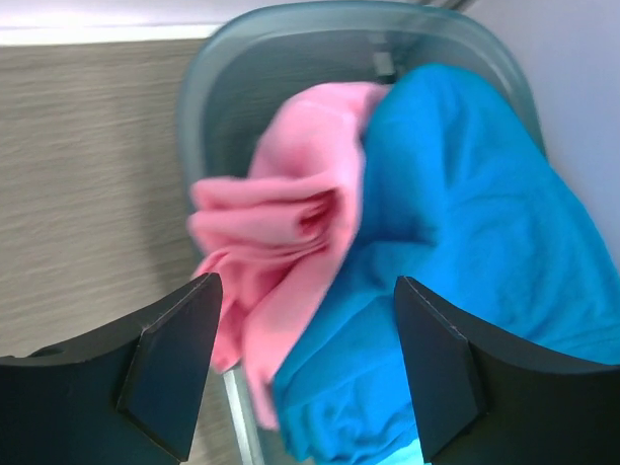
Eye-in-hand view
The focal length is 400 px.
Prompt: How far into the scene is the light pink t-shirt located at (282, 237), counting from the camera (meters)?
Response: It's about 0.169 m away.

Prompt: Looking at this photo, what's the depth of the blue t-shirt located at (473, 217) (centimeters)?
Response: About 23.1 cm from the camera.

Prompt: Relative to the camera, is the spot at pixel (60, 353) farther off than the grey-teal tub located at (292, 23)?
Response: No.

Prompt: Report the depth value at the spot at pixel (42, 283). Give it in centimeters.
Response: Approximately 24.0 cm.

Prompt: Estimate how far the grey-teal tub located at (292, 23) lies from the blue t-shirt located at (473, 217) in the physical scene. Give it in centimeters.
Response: That's roughly 15.3 cm.

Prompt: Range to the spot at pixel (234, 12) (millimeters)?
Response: Roughly 293 mm.

